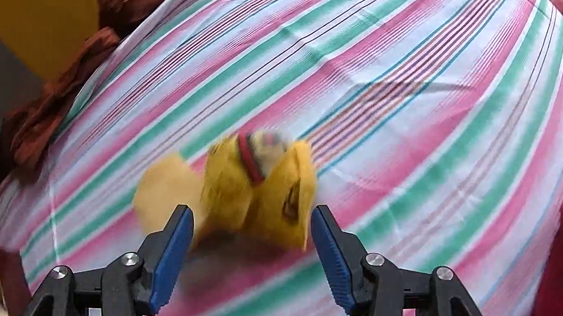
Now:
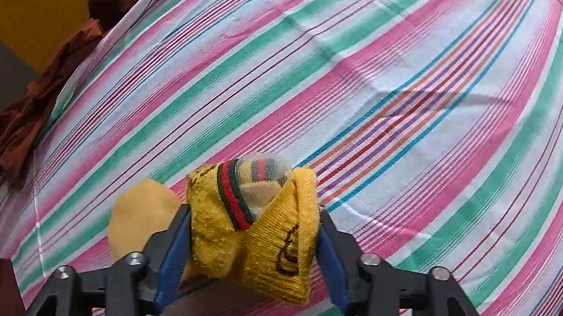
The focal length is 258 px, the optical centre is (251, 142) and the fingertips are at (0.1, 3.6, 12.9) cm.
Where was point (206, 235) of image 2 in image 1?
[228, 190]
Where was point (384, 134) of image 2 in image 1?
[361, 115]
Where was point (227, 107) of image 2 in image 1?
[236, 100]
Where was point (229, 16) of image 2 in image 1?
[236, 27]
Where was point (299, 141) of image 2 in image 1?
[295, 122]
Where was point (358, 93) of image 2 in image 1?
[341, 85]
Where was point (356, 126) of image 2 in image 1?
[339, 110]
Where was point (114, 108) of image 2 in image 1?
[133, 105]
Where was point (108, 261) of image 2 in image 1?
[127, 237]
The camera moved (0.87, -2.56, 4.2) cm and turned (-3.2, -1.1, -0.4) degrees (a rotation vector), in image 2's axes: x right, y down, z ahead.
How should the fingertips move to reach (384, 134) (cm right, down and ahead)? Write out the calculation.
Match in image 1: (361, 115)
Lens distortion: noticeable, but triangulation still works here
Corrected for the turn = (361, 115) rotated by (3.2, 1.1, 0.4) degrees = (368, 101)
Disparity in y = 101 - 134 = -33 px
Pixels from centre = 101 - 142 = -41 px
Depth = (focal length · move down - pixels from centre · move ahead) / disparity = (258 · (-2.56) - (-41) · 4.2) / (-33) = (-660.48 - (-172.2)) / (-33) = -488.28 / (-33) = 14.8 cm
Right of the camera ≈ 8.4 cm
Down from the camera ≈ -0.5 cm
From the fingertips = (right, down, depth) - fingertips = (8.4, -0.5, 14.8) - (0.1, 3.6, 12.9) = (8.3, -4.1, 1.9) cm
Between the fingers? no
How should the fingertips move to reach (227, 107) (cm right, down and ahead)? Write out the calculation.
Match in image 1: (236, 100)
Lens distortion: small
Corrected for the turn = (236, 100) rotated by (3.2, 1.1, 0.4) degrees = (241, 85)
Disparity in y = 85 - 107 = -22 px
Pixels from centre = 85 - 142 = -57 px
Depth = (focal length · move down - pixels from centre · move ahead) / disparity = (258 · (-2.56) - (-57) · 4.2) / (-22) = (-660.48 - (-239.4)) / (-22) = -421.08 / (-22) = 19.1 cm
Right of the camera = (x - centre x) · depth / focal length = (227 - 251) · 19.1 / 258 = -1.8 cm
Down from the camera = (y - centre y) · depth / focal length = (107 - 142) · 19.1 / 258 = -2.6 cm
From the fingertips = (right, down, depth) - fingertips = (-1.8, -2.6, 19.1) - (0.1, 3.6, 12.9) = (-1.9, -6.2, 6.2) cm
Between the fingers? no
